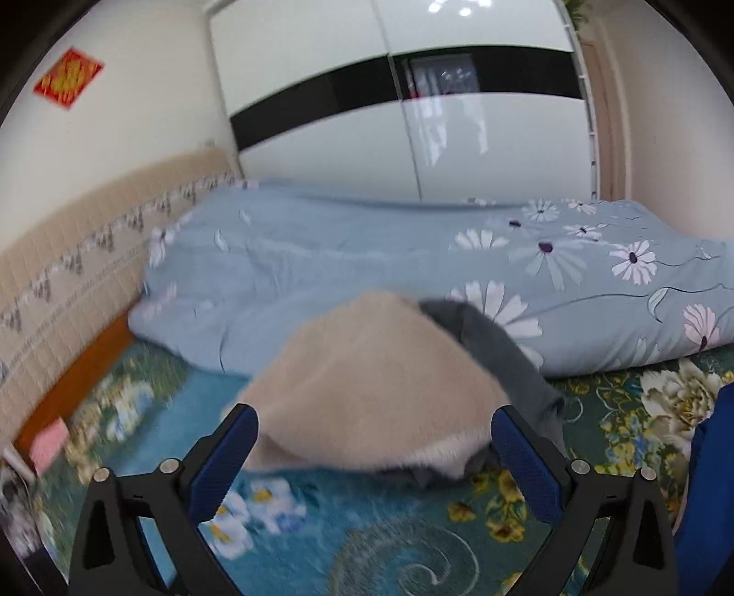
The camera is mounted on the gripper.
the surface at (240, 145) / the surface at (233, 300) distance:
124.5 cm.
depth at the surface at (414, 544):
23.8 cm.
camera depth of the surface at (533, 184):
117.0 cm.
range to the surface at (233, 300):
63.7 cm.
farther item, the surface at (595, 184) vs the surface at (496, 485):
The surface at (595, 184).
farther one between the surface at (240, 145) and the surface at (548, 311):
The surface at (240, 145).
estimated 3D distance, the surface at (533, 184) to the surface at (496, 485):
146.4 cm.
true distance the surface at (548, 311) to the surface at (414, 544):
36.7 cm.
